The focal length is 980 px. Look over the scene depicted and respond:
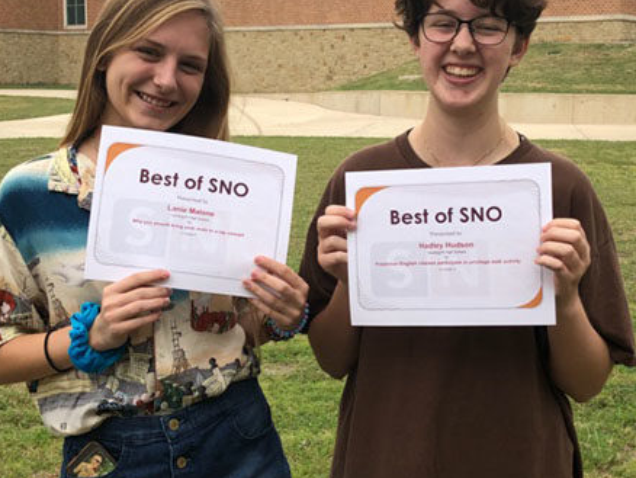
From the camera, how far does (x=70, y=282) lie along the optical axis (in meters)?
1.92

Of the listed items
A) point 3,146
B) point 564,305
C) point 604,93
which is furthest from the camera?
point 604,93

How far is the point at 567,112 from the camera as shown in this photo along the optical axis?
869 inches

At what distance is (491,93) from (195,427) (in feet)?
2.85

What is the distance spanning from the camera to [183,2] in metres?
1.92

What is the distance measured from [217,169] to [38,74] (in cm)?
4553

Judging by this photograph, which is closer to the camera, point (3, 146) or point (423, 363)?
point (423, 363)

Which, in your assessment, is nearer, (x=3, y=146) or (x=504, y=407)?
(x=504, y=407)

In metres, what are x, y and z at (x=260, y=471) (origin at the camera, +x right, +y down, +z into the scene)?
(-0.12, 0.48, 2.02)

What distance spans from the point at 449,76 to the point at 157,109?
0.58 metres

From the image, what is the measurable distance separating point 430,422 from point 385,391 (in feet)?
0.36

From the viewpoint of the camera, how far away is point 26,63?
44.5 m

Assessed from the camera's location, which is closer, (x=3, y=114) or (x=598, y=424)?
(x=598, y=424)

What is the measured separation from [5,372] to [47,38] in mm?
45560

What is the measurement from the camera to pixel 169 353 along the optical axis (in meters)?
1.91

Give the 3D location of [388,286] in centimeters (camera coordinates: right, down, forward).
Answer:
(14, 9, 189)

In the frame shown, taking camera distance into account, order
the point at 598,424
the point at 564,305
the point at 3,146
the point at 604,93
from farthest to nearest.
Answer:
the point at 604,93, the point at 3,146, the point at 598,424, the point at 564,305

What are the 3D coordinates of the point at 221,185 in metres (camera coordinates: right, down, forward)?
(-0.19, -0.10, 1.89)

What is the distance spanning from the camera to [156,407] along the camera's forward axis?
1.90 m

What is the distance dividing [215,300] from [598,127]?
19.9m

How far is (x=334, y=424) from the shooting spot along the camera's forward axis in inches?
188

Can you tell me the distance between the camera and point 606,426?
471cm

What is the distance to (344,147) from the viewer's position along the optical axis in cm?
1649
